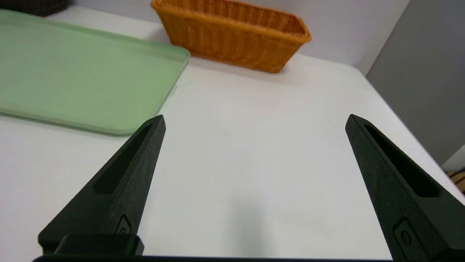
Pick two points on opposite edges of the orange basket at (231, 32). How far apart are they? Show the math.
Actual size ≈ 25.1 cm
Edges: (159, 16), (299, 47)
Size in pixels = √((299 − 159)² + (47 − 16)²) = 143 px
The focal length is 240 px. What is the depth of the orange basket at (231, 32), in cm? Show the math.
Depth = focal length × actual size / size in pixels = 240 × 25.1 / 143 = 42.1 cm
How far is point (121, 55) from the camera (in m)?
0.409
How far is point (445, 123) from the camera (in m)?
0.698
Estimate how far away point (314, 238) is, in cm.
21.1
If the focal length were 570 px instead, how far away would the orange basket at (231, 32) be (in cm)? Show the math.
Depth = focal length × actual size / size in pixels = 570 × 25.1 / 143 = 100.0 cm
